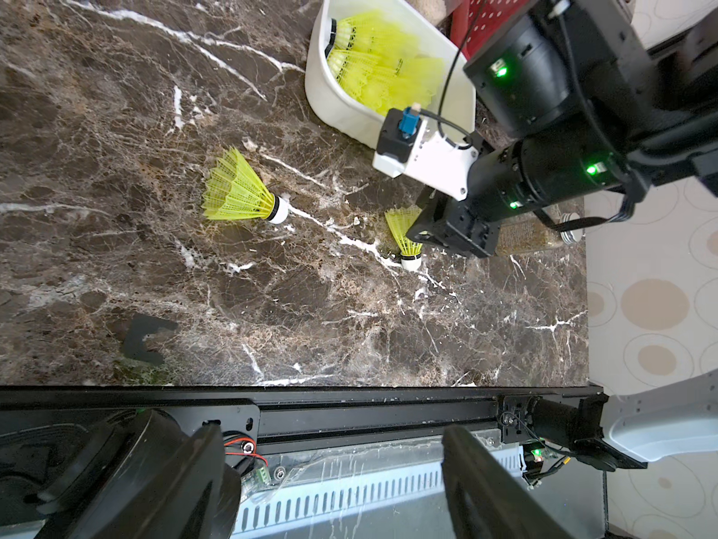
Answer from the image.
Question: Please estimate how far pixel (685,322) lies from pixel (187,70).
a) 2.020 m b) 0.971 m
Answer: b

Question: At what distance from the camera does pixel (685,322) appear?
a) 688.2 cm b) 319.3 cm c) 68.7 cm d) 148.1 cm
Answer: c

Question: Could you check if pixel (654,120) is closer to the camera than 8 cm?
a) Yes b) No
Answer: b

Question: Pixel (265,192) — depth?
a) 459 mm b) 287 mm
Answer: b

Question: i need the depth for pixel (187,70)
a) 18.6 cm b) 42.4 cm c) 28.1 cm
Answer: c

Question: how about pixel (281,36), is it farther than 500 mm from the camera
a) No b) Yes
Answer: a

